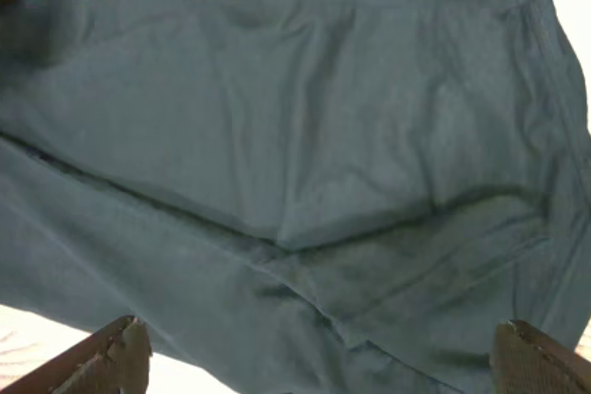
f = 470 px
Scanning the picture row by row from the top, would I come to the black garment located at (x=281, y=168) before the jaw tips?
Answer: Yes.
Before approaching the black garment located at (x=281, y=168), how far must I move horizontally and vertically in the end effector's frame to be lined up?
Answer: Left: 3.1 cm / down: 7.3 cm.
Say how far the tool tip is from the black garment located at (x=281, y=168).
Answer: About 26.4 cm.
